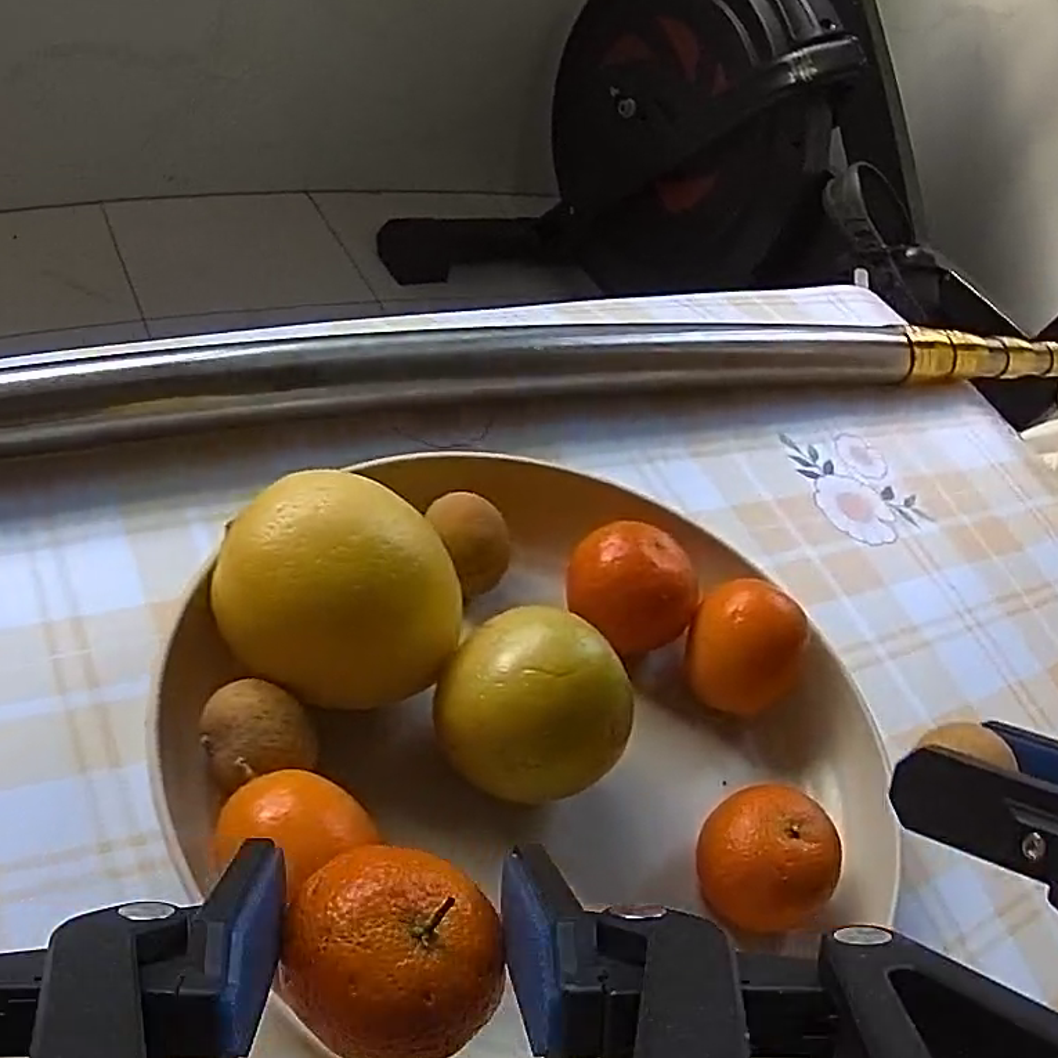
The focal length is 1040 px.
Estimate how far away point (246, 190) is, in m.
1.336
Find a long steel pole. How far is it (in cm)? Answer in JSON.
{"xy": [129, 397], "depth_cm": 30.3}
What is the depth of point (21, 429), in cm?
29.1
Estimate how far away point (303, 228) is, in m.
1.315
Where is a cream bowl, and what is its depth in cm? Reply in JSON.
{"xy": [848, 718], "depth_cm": 27.5}
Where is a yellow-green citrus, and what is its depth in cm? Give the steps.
Pixel: (533, 703)
Edge pixels: (447, 758), (620, 654)
Size in pixels = √((620 − 447)² + (758 − 654)²) = 202 px
True size ≈ 4.6 cm
Distance from the camera = focal length × true size ÷ size in pixels = 1040 × 4.6 ÷ 202 = 23.7 cm
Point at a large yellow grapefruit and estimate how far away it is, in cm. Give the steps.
Pixel: (336, 589)
Edge pixels: (227, 528), (452, 653)
Size in pixels = √((452 − 227)² + (653 − 528)²) = 257 px
True size ≈ 6.0 cm
Distance from the camera = focal length × true size ÷ size in pixels = 1040 × 6.0 ÷ 257 = 24.3 cm
